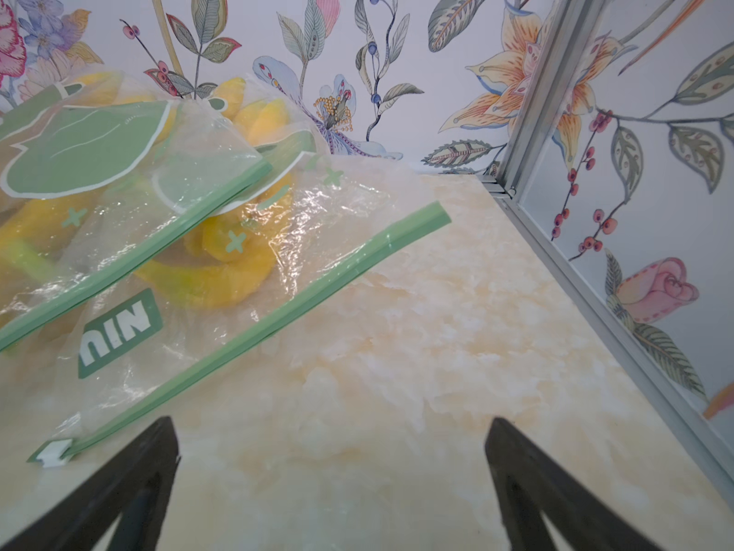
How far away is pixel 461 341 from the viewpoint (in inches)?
9.97

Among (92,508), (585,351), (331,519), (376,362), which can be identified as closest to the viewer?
(92,508)

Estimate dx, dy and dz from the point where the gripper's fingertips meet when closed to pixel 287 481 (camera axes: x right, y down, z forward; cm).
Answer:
(-3.5, 6.0, 7.5)

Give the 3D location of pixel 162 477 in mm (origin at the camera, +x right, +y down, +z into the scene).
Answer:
(-59, 54, 85)

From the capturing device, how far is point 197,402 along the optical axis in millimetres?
195

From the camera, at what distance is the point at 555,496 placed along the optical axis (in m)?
0.074

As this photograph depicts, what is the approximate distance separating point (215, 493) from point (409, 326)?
0.167m

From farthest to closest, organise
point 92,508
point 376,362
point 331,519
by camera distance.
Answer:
point 376,362, point 331,519, point 92,508

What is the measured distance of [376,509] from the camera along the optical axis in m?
0.169

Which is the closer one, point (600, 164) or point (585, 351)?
point (585, 351)

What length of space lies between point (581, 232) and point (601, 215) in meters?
0.030

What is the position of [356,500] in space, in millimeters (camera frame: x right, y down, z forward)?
(-7, 112, 170)

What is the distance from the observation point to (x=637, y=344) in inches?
13.12

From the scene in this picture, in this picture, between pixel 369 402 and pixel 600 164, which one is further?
pixel 600 164

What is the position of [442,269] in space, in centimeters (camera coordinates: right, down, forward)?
(7.3, -0.7, 31.5)

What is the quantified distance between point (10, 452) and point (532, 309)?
0.377 metres

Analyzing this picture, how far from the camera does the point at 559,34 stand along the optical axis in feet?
1.321

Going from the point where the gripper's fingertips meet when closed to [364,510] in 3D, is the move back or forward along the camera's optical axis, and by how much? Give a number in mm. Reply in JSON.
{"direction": "forward", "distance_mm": 71}

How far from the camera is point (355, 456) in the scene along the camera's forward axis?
7.29 inches

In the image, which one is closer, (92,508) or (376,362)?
(92,508)

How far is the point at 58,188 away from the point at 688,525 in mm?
384

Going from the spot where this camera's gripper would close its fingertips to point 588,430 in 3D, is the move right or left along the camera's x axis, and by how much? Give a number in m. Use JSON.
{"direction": "right", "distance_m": 0.148}

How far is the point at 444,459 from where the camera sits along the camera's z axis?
0.626ft

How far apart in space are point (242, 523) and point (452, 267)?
253mm

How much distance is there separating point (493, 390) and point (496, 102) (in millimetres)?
393

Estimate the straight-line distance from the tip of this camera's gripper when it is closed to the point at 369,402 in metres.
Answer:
0.117

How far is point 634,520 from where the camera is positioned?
0.182 metres
